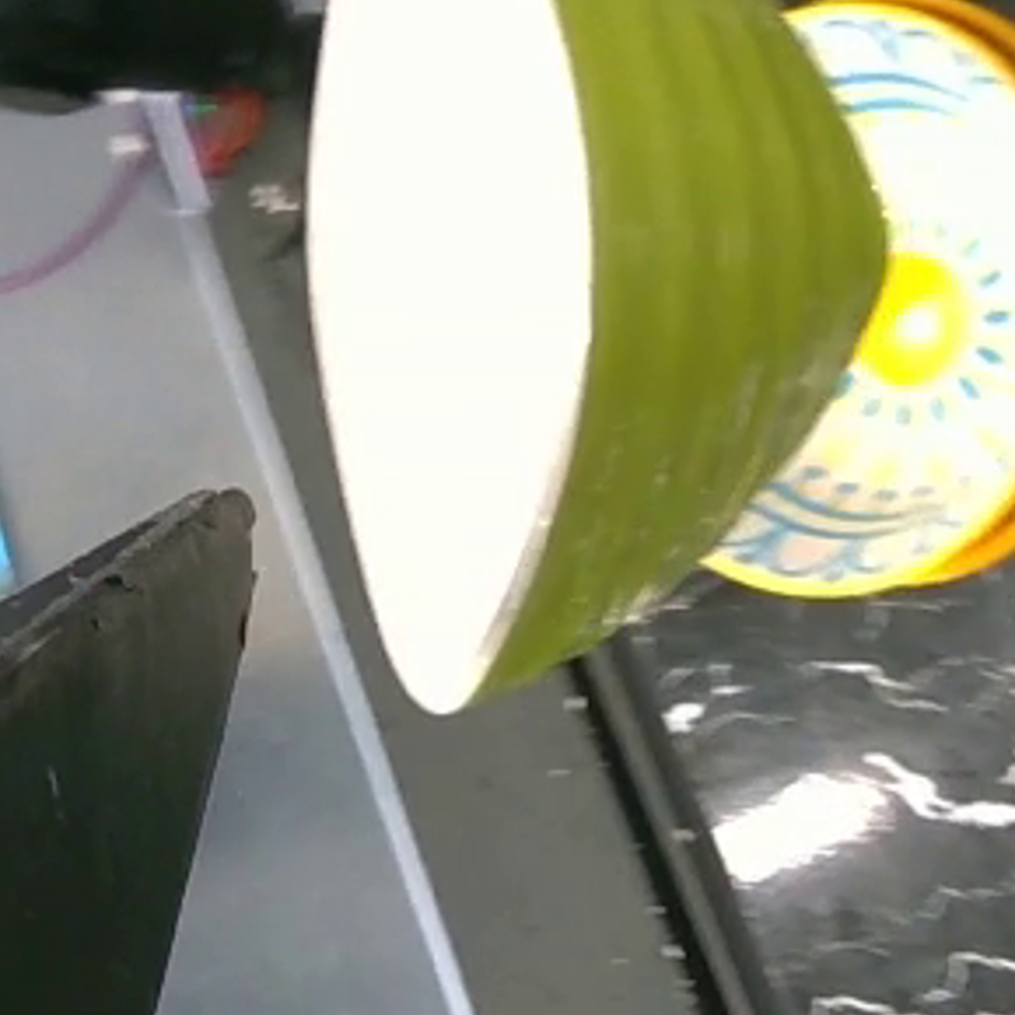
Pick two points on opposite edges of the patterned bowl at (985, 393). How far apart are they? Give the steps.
Physical size: about 11.1 cm
Opposite edges: (911, 581), (999, 17)
Size in the image = sqrt((999 - 911)^2 + (581 - 17)^2) = 571 px
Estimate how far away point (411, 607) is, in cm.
18.1
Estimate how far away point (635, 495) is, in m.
0.13
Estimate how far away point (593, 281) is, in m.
0.12
